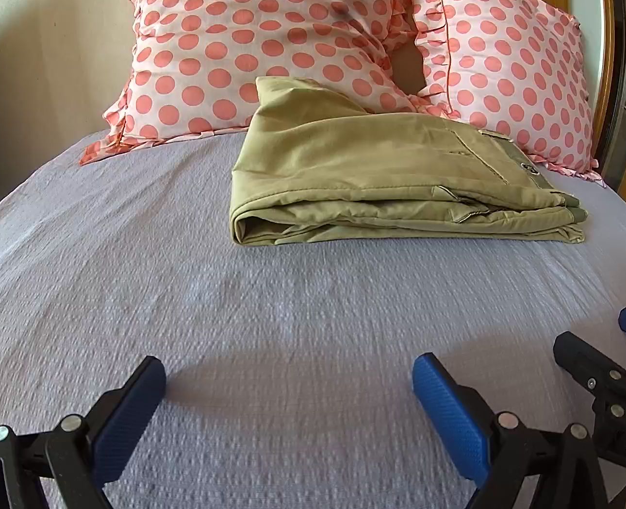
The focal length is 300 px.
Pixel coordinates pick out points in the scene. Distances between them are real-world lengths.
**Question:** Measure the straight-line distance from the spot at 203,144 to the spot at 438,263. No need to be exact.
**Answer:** Roughly 270 mm.

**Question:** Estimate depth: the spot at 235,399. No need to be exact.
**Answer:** 98 mm from the camera.

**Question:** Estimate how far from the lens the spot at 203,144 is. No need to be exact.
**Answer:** 302 mm.

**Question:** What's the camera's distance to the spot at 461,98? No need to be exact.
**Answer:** Looks like 366 mm.

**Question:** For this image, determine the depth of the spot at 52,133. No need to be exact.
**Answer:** The depth is 444 mm.

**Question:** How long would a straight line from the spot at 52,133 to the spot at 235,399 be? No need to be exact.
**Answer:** approx 744 mm

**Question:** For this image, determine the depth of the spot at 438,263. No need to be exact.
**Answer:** 165 mm or so.

